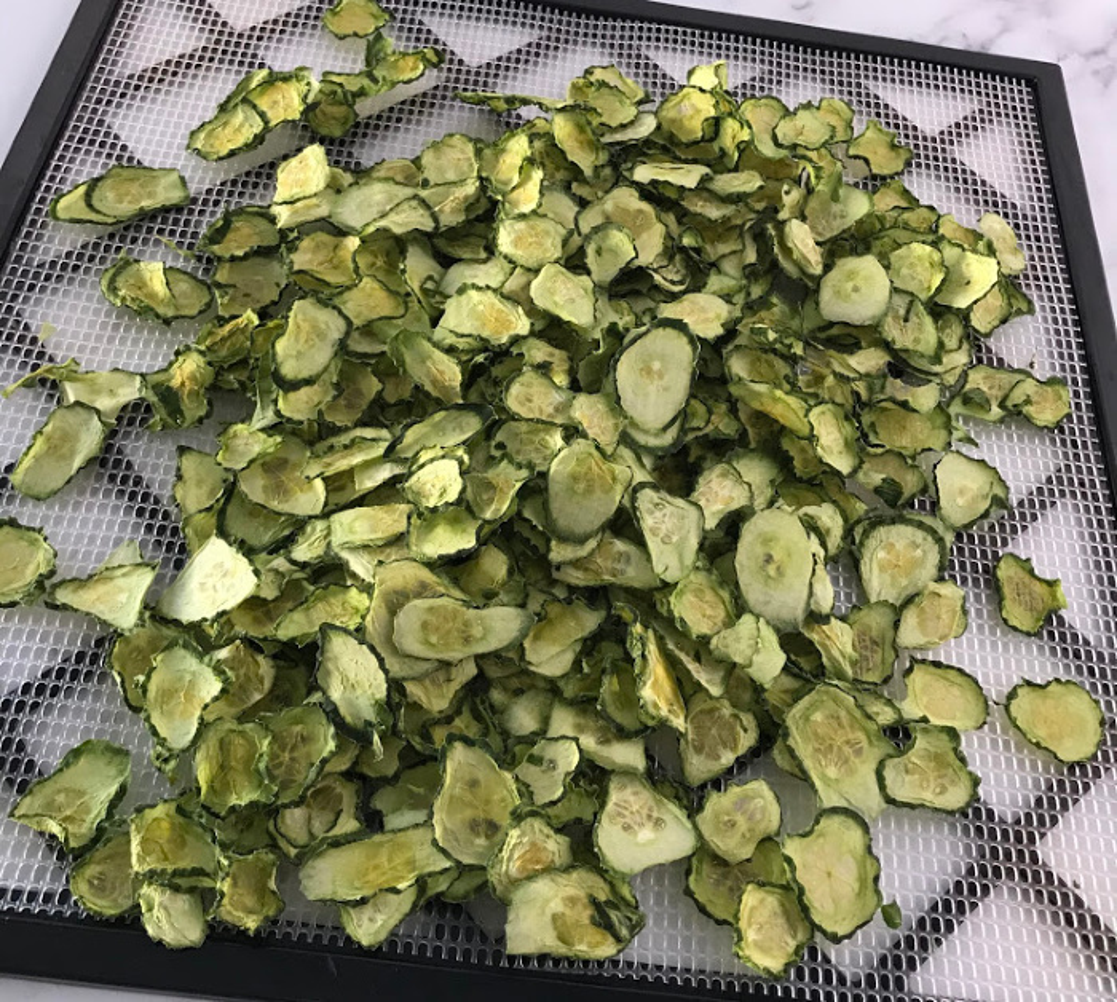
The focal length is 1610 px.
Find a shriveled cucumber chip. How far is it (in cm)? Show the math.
Pixel: (372, 865)
Edge pixels: (299, 883), (439, 849)
Span in pixels = √((439 - 299)² + (883 - 849)²) = 144 px
Real span ≈ 4.3 cm
Distance = focal length · real span / span in pixels = 1610 · 4.3 / 144 = 48.1 cm
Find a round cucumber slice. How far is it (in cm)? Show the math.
Pixel: (776, 568)
Edge pixels: (769, 509), (784, 631)
Span in pixels = √((784 - 769)² + (631 - 509)²) = 123 px
Real span ≈ 3.9 cm
Distance = focal length · real span / span in pixels = 1610 · 3.9 / 123 = 51.0 cm
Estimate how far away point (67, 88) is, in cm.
64.0
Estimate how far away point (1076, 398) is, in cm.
60.9
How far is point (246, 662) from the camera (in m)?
0.506
